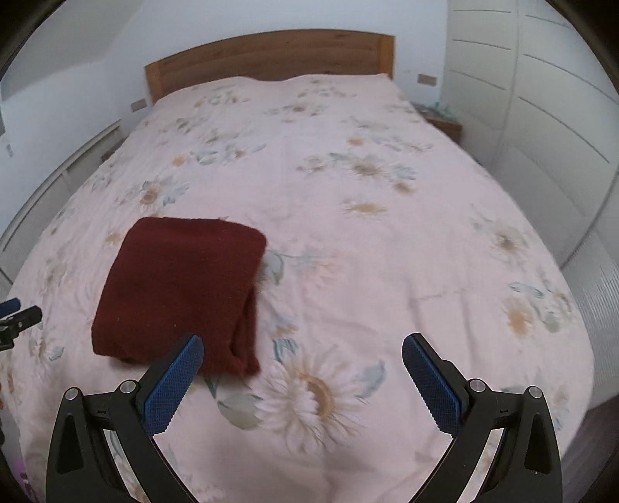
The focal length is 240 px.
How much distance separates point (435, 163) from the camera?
59.7 centimetres

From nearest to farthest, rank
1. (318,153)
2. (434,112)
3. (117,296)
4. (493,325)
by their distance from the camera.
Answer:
(117,296) < (493,325) < (318,153) < (434,112)

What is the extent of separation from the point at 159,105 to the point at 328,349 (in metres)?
1.773

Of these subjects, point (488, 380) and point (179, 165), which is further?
point (179, 165)

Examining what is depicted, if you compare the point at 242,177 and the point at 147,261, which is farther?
the point at 242,177

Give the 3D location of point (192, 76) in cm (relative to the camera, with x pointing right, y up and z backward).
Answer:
(-83.2, 138.8, -120.4)

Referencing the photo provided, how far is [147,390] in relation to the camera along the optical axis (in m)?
0.060

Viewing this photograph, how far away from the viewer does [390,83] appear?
1.136 m

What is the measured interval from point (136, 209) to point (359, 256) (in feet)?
1.814

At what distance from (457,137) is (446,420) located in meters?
1.958

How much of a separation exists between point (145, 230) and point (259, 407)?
0.314 meters

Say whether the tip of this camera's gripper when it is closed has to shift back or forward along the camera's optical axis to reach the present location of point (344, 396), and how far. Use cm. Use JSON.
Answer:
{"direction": "forward", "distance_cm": 11.7}

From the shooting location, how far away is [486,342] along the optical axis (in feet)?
0.866

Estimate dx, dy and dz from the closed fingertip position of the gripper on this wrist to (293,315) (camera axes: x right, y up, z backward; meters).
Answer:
(-0.017, -0.031, -0.186)

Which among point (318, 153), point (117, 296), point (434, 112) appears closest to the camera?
point (117, 296)

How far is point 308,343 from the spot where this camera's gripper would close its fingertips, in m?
0.173

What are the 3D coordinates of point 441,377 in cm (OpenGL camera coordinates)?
(5.0, -4.1, -7.1)

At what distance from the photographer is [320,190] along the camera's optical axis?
49.0cm

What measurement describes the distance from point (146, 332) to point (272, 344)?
0.159 meters

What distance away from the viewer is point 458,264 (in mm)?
355

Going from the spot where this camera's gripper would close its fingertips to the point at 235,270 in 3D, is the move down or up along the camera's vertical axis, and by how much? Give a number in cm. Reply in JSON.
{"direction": "up", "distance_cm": 3.0}

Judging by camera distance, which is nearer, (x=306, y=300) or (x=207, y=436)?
(x=207, y=436)

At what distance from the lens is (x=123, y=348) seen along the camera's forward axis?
22.4cm

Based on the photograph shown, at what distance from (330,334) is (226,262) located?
0.157 metres

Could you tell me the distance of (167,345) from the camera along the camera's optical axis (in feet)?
0.733

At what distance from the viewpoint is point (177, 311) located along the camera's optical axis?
0.244 meters

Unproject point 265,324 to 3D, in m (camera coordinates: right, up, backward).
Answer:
(-0.052, -0.080, -0.308)
